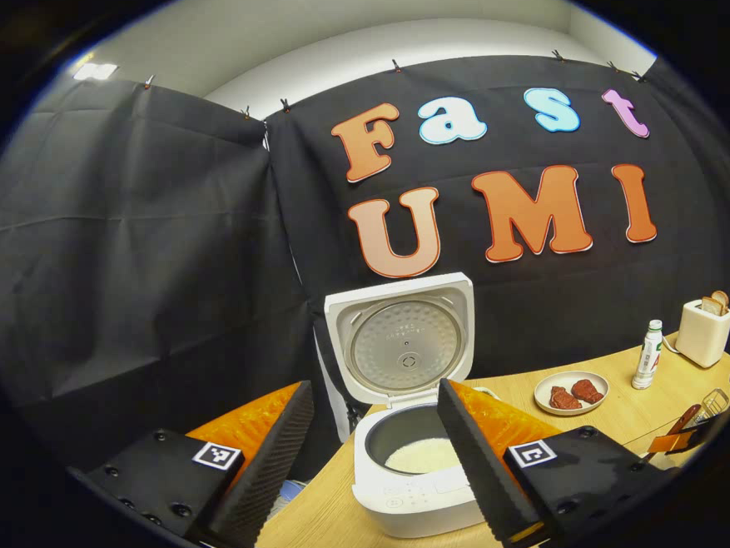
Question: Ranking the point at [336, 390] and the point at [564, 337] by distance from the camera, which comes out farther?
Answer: The point at [336, 390]

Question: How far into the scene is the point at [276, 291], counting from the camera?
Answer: 932 mm

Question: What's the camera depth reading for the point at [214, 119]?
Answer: 749 mm

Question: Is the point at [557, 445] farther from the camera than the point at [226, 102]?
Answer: Nope

